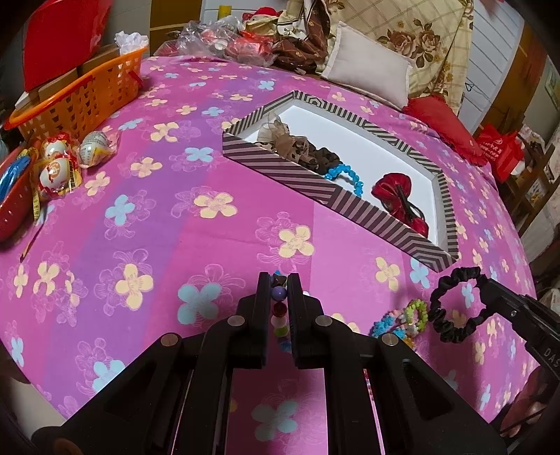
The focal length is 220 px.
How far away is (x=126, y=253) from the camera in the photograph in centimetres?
16.7

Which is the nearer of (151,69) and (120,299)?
(120,299)

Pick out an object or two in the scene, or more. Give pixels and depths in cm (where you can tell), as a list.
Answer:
- bracelet (279, 308)
- orange plastic basket (81, 95)
- pink flowered bedspread (175, 217): 19.9 cm

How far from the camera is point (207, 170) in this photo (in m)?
0.24

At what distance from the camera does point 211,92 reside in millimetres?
379

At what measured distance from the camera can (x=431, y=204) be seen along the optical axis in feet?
0.99

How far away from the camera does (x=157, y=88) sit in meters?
0.37

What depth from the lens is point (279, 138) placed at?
23.5 centimetres

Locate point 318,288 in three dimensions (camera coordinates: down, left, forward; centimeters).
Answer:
(5.3, -3.7, 18.7)

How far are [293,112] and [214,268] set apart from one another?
1.066ft

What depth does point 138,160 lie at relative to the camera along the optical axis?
0.23m

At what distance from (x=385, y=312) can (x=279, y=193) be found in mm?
173

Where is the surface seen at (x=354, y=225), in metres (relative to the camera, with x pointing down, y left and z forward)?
(-0.005, -0.089, 0.238)

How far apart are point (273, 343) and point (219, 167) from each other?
20.3cm

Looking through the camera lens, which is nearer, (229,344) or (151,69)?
(229,344)

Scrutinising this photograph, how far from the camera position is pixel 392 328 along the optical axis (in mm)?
168

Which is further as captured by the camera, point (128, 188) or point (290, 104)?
point (290, 104)

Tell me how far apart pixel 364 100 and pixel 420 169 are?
1.007 ft
